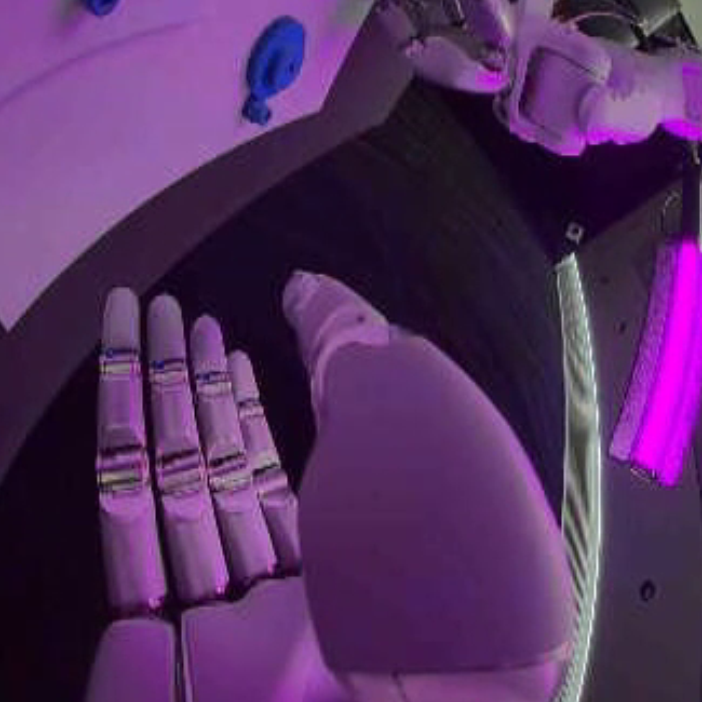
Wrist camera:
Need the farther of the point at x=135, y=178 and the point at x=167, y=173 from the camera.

point at x=167, y=173

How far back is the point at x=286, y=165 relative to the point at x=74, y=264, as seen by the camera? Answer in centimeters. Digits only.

26.6

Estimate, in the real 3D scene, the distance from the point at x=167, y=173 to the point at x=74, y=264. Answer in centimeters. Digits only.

9.1

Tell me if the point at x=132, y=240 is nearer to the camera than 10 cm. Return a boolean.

False

